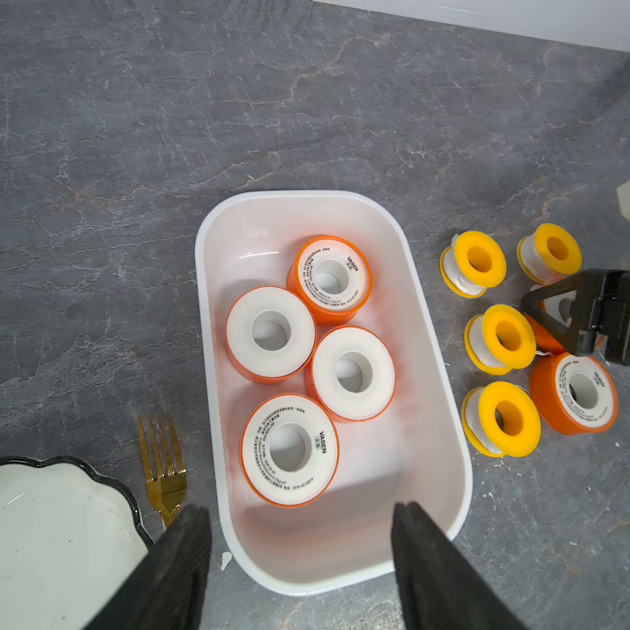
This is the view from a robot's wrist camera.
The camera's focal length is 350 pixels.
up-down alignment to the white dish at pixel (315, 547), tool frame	149 mm down.
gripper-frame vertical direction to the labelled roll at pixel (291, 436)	Down.
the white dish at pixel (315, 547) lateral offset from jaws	11 mm to the right.
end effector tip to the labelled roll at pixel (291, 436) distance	164 mm.
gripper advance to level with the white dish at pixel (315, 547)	84 mm.
